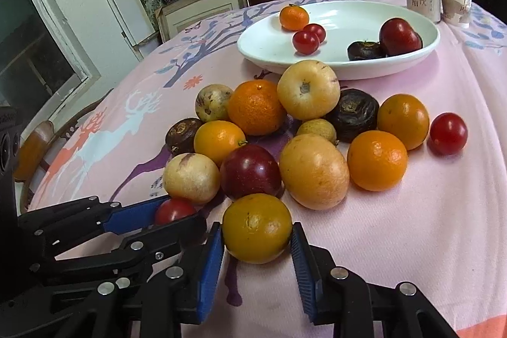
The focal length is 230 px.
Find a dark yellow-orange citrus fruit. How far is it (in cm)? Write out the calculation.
Pixel: (257, 228)
Endpoints: (251, 263), (261, 193)
Apparent size = sqrt((261 - 251)^2 + (263 - 193)^2) = 71 px
Real size: about 3.6 cm
Distance from the camera = focal length * real size / apparent size = 230 * 3.6 / 71 = 11.7 cm
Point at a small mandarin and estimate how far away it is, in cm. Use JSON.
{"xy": [293, 18], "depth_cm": 28.9}
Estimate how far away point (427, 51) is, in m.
0.149
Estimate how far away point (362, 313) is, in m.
0.055
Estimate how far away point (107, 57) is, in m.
1.043
